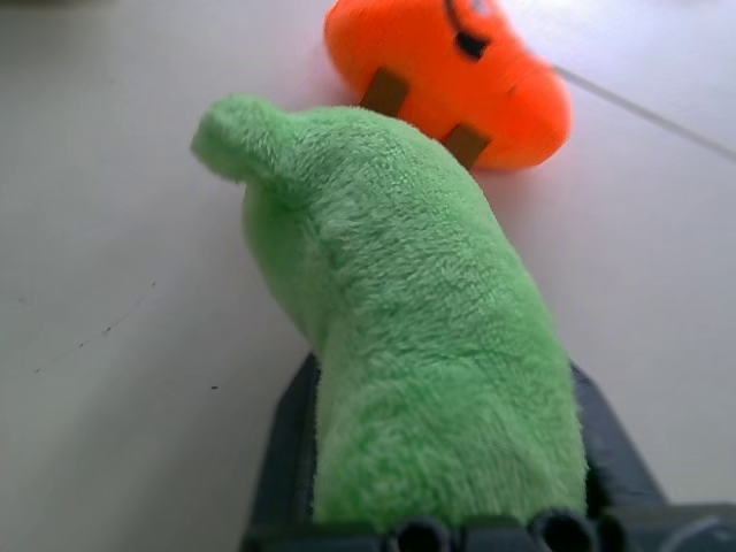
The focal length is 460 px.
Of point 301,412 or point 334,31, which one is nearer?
point 301,412

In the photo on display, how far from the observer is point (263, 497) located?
6.4 centimetres

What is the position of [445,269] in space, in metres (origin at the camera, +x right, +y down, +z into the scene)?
(0.013, -0.001, 0.071)

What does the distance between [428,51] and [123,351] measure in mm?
118

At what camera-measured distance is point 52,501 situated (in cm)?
8.7

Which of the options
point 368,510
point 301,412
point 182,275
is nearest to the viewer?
point 368,510

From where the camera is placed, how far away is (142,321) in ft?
0.352

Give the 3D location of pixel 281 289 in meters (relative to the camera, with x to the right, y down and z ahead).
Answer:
(-0.016, 0.003, 0.089)

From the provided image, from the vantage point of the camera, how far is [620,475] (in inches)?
2.47

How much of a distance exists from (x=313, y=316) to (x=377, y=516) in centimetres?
3.5

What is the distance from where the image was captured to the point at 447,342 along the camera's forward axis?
0.065 m

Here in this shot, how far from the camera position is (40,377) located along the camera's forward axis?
0.097 m

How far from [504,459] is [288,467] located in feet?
0.101

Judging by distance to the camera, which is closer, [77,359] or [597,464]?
[597,464]

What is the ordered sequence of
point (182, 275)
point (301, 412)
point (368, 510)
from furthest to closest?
1. point (182, 275)
2. point (301, 412)
3. point (368, 510)

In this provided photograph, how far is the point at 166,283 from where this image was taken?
11.3cm

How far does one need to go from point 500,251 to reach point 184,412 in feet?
0.241

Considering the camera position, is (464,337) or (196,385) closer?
(464,337)

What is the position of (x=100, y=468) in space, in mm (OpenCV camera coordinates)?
(-53, 39, 91)

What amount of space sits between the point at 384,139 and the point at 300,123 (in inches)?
0.64

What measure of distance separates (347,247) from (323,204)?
0.40 inches

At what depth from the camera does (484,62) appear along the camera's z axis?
5.32 inches

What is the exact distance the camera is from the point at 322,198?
0.082m
